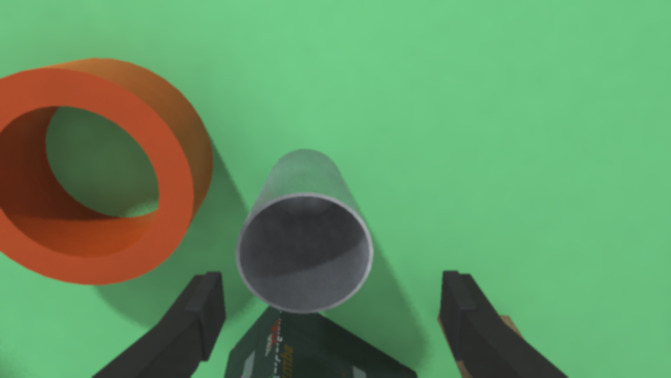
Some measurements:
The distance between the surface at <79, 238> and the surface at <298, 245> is 12 centimeters.
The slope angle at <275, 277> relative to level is 86 deg.
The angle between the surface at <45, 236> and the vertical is 0 deg.
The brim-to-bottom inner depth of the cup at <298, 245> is 8 centimeters.
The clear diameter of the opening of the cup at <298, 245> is 5 centimeters.
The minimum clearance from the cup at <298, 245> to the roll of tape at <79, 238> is 3 centimeters.
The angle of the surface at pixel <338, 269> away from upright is 4 deg.
